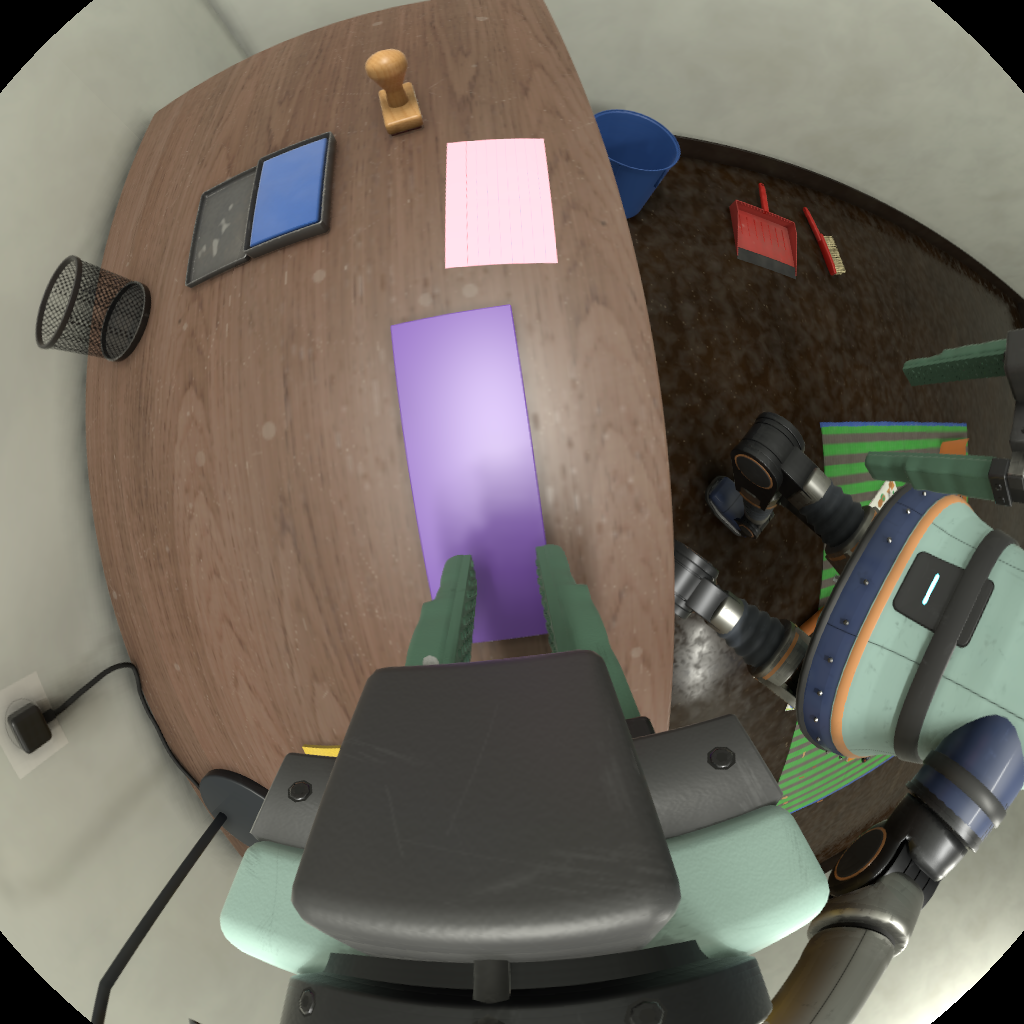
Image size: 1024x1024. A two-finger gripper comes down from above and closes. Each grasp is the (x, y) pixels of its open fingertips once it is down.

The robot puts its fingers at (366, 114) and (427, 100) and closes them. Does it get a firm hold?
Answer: No

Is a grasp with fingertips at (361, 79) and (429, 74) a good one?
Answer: Yes

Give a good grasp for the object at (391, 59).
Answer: [[359, 89], [424, 70]]

